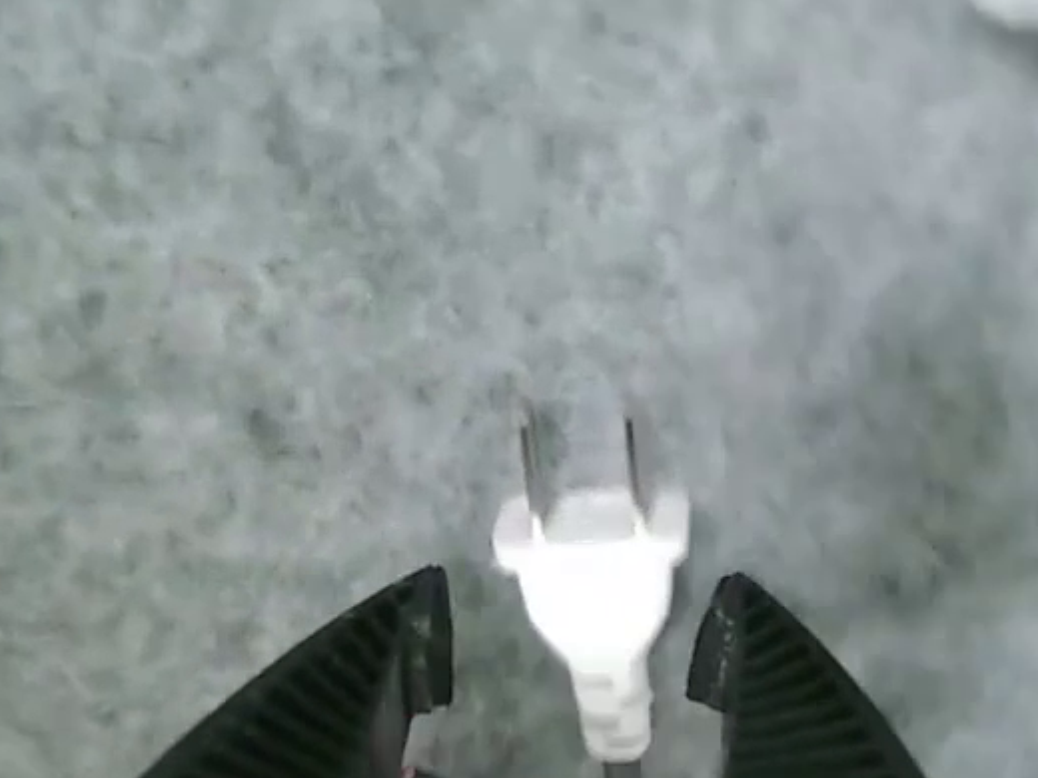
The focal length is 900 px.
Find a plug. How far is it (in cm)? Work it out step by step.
Pixel: (591, 555)
Opposite edges: (504, 570), (668, 601)
Apparent size = √((668 - 504)² + (601 - 570)²) = 167 px
True size ≈ 2.2 cm
Distance from the camera = focal length · true size / apparent size = 900 · 2.2 / 167 = 11.9 cm
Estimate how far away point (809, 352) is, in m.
0.114
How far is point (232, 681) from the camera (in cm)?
14.2
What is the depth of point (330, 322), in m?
0.116
